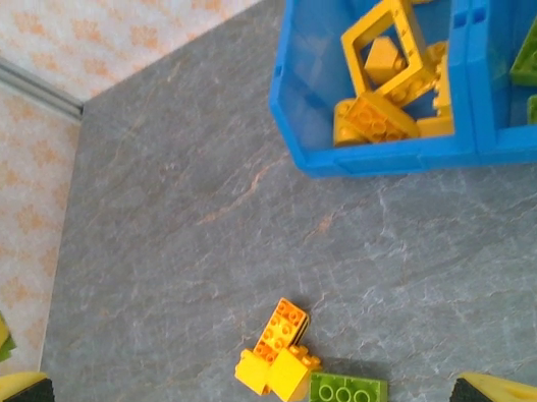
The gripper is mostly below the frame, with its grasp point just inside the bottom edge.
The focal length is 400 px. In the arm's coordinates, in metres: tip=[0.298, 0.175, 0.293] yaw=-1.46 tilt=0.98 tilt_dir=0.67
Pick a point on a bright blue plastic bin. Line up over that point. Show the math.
Bright blue plastic bin: at (312, 80)
Where the gripper would land: (476, 379)
Error right in the picture ≈ -0.083 m
Error up in the picture ≈ 0.270 m
Picture right, in the arm's axes = (cos(yaw), sin(yaw)) = (cos(-1.46), sin(-1.46)) = (0.111, -0.994)
Picture up, in the arm's axes = (-sin(yaw), cos(yaw)) = (0.994, 0.111)
Move = error right · picture right + error up · picture up = -0.083 · (0.111, -0.994) + 0.270 · (0.994, 0.111) = (0.259, 0.112) m
New position = tip + move = (0.298, 0.175) + (0.259, 0.112) = (0.557, 0.287) m
Distance to move = √(0.259² + 0.112²) = 0.282 m
Lined up to begin with (within 0.02 m)? 0.282 ≥ 0.02, so no
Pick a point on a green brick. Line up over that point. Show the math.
Green brick: at (355, 397)
Where the gripper would land: (476, 379)
Error right in the picture ≈ -0.089 m
Error up in the picture ≈ -0.013 m
Picture right, in the arm's axes = (cos(yaw), sin(yaw)) = (cos(-1.46), sin(-1.46)) = (0.111, -0.994)
Picture up, in the arm's axes = (-sin(yaw), cos(yaw)) = (0.994, 0.111)
Move = error right · picture right + error up · picture up = -0.089 · (0.111, -0.994) + (-0.013) · (0.994, 0.111) = (-0.023, 0.087) m
New position = tip + move = (0.298, 0.175) + (-0.023, 0.087) = (0.275, 0.262) m
Distance to move = √((-0.023)² + 0.087²) = 0.090 m
Lined up to begin with (within 0.02 m)? 0.090 ≥ 0.02, so no
